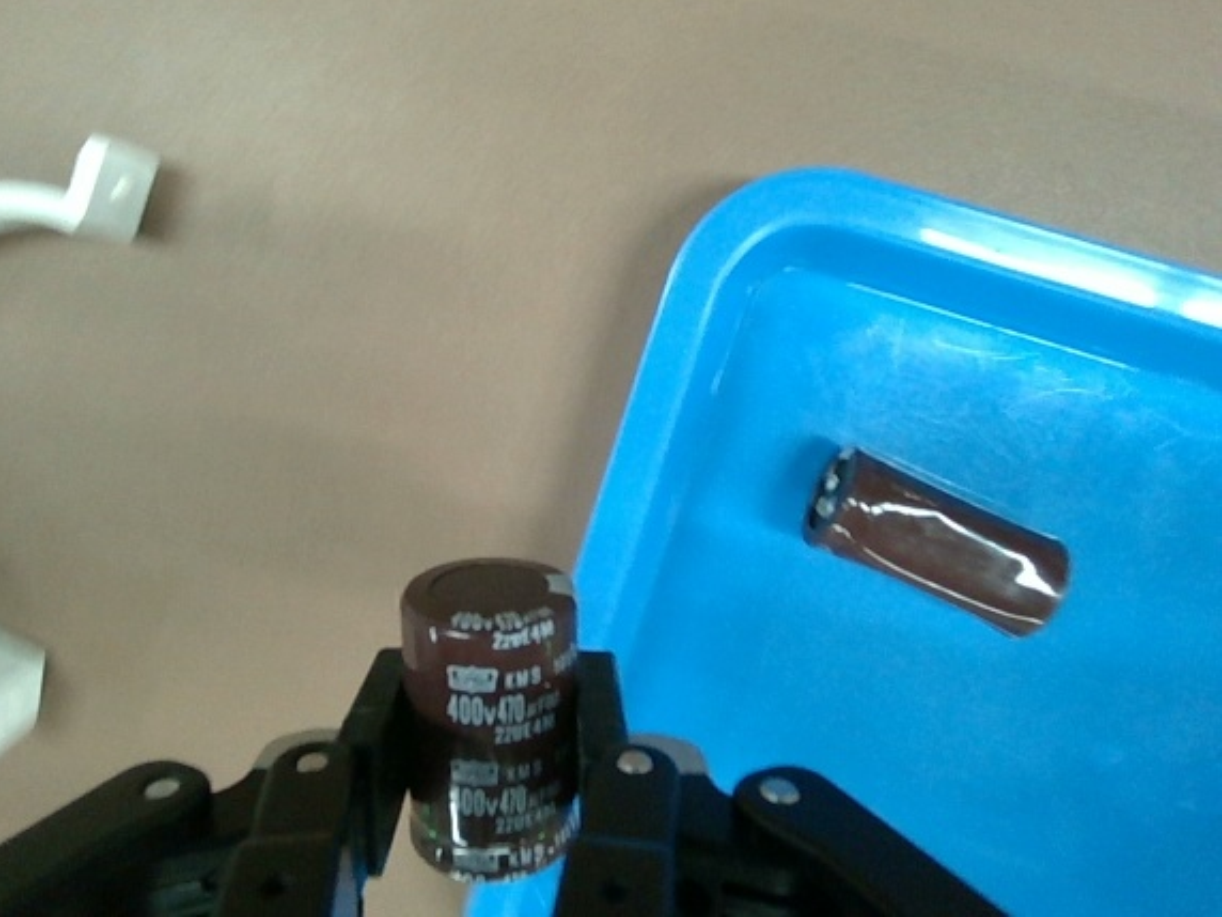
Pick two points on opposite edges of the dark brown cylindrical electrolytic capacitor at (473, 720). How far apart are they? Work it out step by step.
Physical size ≈ 2.7 cm
Edge pixels: (412, 722), (574, 717)
Apparent size = √((574 - 412)² + (722 - 717)²) = 162 px
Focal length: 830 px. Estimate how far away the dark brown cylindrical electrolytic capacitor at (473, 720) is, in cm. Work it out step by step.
Distance = focal length × physical size / apparent size = 830 × 2.7 / 162 = 13.8 cm
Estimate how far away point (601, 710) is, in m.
0.137
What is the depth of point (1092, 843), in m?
0.247
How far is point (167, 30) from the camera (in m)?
0.244
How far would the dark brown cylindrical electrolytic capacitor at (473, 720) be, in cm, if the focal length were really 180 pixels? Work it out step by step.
Distance = focal length × physical size / apparent size = 180 × 2.7 / 162 = 3.0 cm
